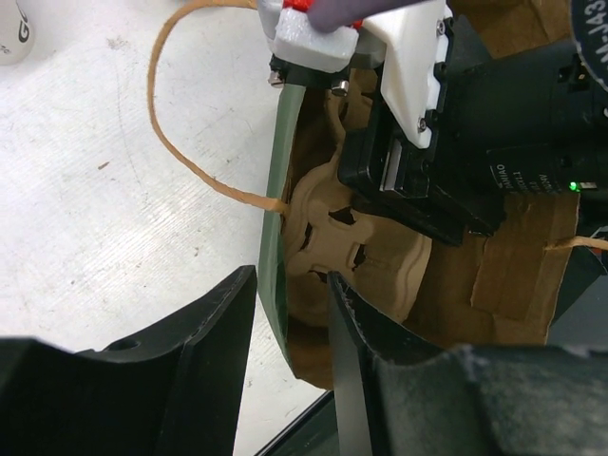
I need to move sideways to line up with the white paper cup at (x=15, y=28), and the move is twenty-six centimetres left.
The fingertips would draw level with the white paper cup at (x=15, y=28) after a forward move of twenty-seven centimetres.
